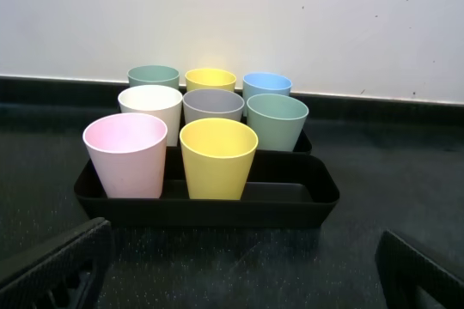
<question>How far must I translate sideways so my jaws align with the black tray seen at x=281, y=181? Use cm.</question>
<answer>Right 4.9 centimeters</answer>
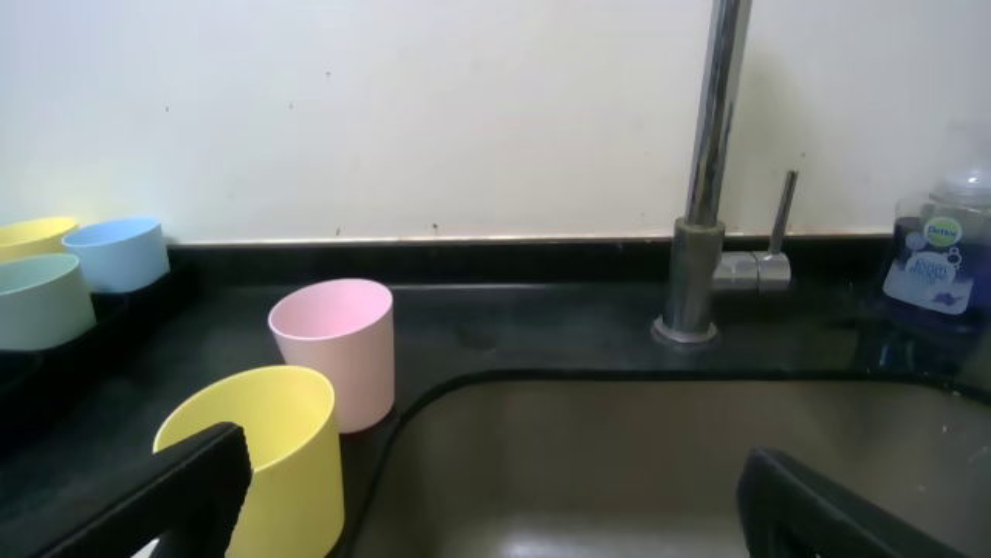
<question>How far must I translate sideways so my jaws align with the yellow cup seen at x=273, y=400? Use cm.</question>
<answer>Left 12.2 centimeters</answer>
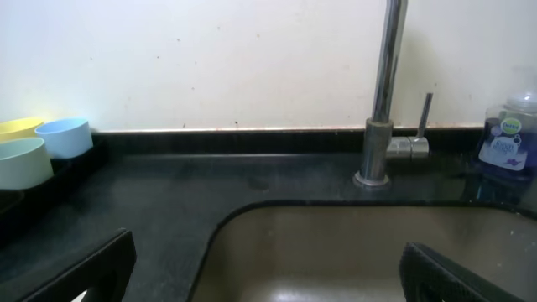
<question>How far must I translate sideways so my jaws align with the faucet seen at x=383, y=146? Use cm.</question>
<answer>Right 16.2 centimeters</answer>
